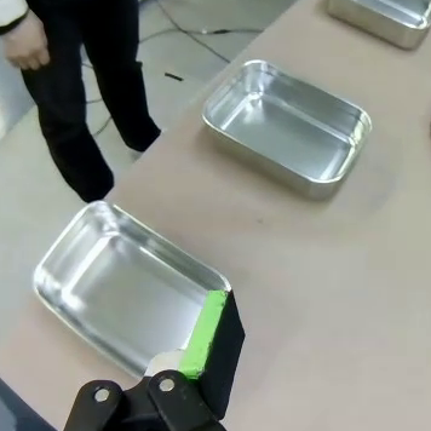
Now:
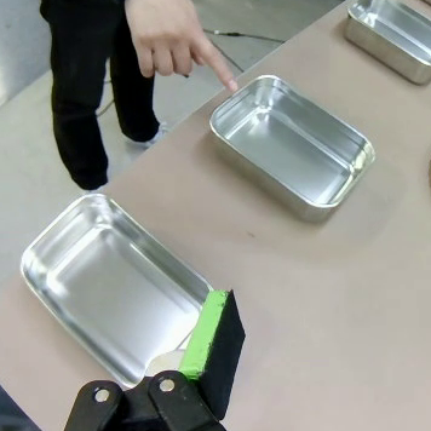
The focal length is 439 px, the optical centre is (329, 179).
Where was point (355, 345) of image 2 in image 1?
[378, 317]
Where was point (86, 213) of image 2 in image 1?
[92, 223]
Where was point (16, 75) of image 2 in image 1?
[12, 106]
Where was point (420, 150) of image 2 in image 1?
[419, 114]
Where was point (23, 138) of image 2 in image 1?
[28, 166]
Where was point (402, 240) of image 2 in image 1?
[412, 205]
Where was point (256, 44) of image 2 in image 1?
[245, 37]
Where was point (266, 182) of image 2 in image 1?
[267, 166]
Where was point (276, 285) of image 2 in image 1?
[291, 267]
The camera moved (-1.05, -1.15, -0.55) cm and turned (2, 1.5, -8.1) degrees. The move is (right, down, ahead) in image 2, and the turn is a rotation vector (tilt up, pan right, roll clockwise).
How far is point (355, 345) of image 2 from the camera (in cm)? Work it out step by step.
Same point in image 1: (378, 317)
Lens distortion: too large to triangulate
Depth ≈ 45.8 cm
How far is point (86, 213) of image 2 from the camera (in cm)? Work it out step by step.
Same point in image 1: (92, 223)
Lens distortion: too large to triangulate
Depth ≈ 41.2 cm
